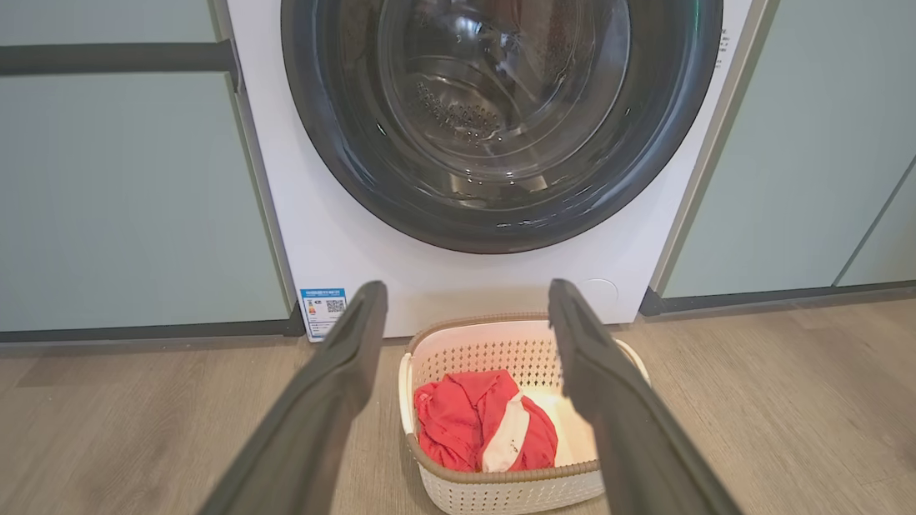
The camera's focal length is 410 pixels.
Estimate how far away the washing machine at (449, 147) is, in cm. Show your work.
Actual size: about 59.5 cm
Edges: (258, 147), (700, 147)
Apparent size = 700 - 258 = 442 px
Distance from the camera = focal length * actual size / apparent size = 410 * 59.5 / 442 = 55.2 cm
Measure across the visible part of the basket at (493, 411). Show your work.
Actual size: about 24.8 cm
Edges: (475, 318), (514, 514)
Apparent size = sqrt((514 - 475)^2 + (514 - 318)^2) = 200 px
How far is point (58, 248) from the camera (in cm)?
54.7
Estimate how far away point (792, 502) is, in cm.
54.8
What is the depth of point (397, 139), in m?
0.53
